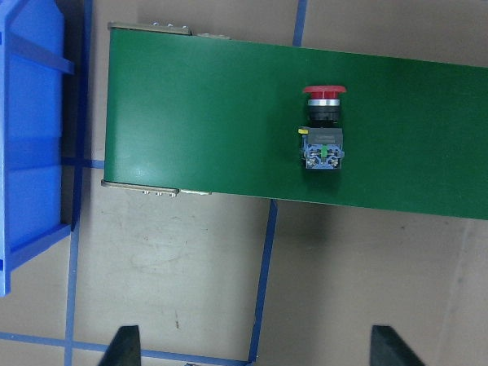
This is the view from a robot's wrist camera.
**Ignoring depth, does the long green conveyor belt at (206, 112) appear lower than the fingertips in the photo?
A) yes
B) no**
B) no

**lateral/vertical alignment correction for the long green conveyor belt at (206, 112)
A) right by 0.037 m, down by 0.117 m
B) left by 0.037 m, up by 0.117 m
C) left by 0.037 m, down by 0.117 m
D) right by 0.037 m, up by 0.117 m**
B) left by 0.037 m, up by 0.117 m

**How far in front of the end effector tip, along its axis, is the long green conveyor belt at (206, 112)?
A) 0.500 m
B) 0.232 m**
B) 0.232 m

